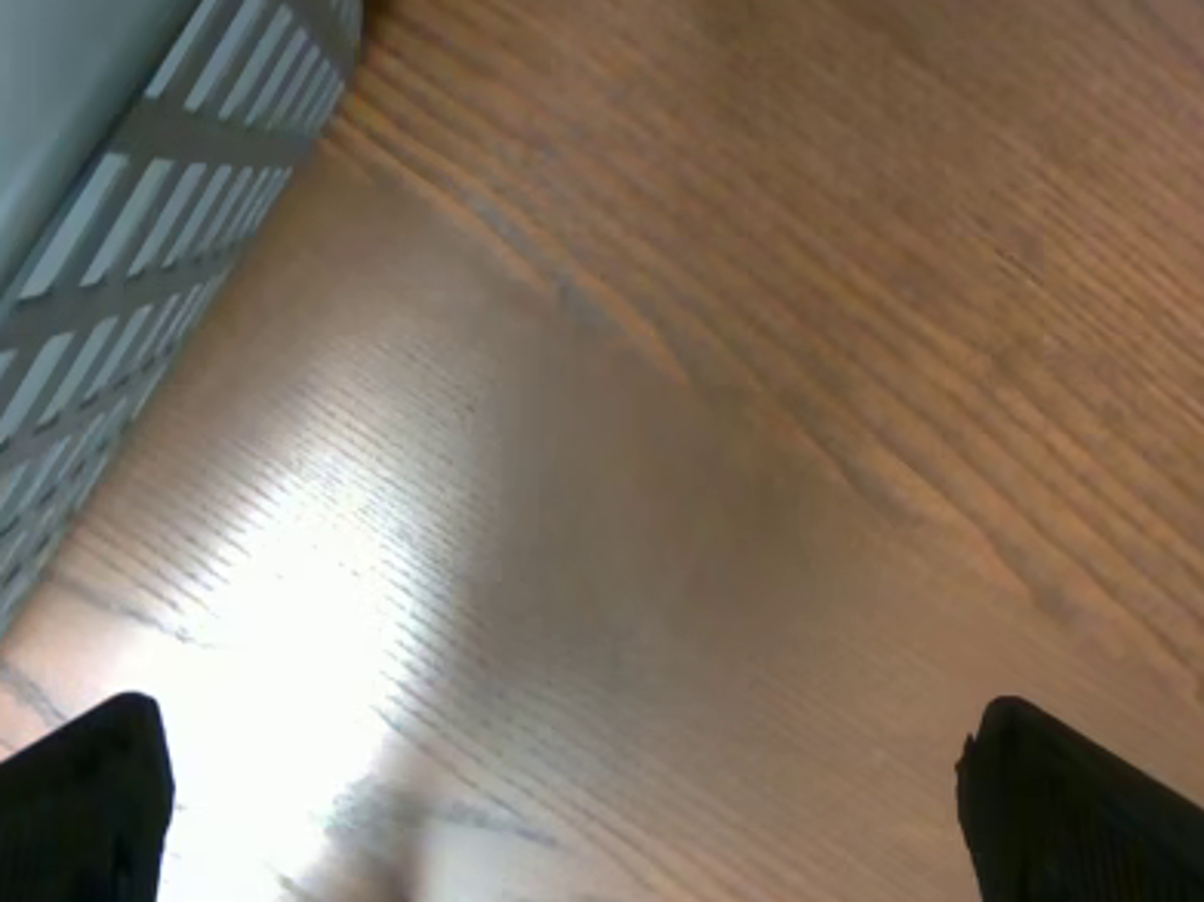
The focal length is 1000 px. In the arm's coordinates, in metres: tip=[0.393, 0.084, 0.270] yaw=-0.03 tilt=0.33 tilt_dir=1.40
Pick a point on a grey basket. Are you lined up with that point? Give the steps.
Grey basket: pixel (47, 201)
Going straight down, the gripper lands at: (519, 388)
Offset right in the image ≈ -0.058 m
Offset up in the image ≈ 0.052 m
Image right, in the arm's axes = (cos(yaw), sin(yaw)) = (cos(-0.03), sin(-0.03)) = (1.000, -0.030)
Image up, in the arm's axes = (-sin(yaw), cos(yaw)) = (0.030, 1.000)
Move = offset right × image right + offset up × image up = -0.058 × (1.000, -0.030) + 0.052 × (0.030, 1.000) = (-0.056, 0.054) m
Goal = tip + move = (0.393, 0.084) + (-0.056, 0.054) = (0.337, 0.138) m
Length of the move = √((-0.056)² + 0.054²) = 0.078 m
Lined up (within 0.02 m)? 0.078 ≥ 0.02, so no
